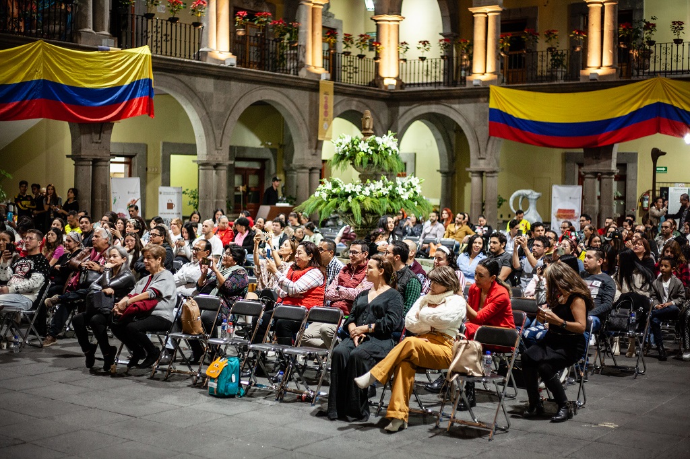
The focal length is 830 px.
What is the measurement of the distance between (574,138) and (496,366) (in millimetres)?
11904

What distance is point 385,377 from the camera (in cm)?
614

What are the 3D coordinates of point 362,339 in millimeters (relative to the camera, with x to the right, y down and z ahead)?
(142, 874, 6621)

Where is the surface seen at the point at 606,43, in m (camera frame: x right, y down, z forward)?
(6.04, -4.31, 19.31)

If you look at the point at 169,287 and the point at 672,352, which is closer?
the point at 169,287

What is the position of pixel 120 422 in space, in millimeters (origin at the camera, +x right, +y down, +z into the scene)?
(-1670, 1435, 6203)

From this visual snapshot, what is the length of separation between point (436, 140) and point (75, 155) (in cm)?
1180

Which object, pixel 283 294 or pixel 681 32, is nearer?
pixel 283 294

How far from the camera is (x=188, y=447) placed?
5598mm

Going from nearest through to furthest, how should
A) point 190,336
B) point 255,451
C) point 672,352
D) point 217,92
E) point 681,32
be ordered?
1. point 255,451
2. point 190,336
3. point 672,352
4. point 217,92
5. point 681,32

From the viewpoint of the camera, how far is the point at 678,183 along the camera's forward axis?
70.6ft

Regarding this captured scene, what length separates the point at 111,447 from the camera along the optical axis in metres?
5.57

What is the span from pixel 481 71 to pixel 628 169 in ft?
16.9

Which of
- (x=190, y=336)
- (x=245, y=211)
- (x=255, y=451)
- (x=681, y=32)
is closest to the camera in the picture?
(x=255, y=451)

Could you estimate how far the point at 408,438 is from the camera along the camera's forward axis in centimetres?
589

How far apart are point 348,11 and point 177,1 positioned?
8.88 m

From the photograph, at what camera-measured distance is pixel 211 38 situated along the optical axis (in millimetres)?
17859

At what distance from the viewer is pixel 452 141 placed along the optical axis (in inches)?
965

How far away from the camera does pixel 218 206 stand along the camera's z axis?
1809 centimetres

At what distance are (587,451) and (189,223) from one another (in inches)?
328

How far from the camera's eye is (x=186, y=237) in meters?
12.0

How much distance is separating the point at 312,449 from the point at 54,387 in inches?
113

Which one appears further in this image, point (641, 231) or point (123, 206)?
point (123, 206)
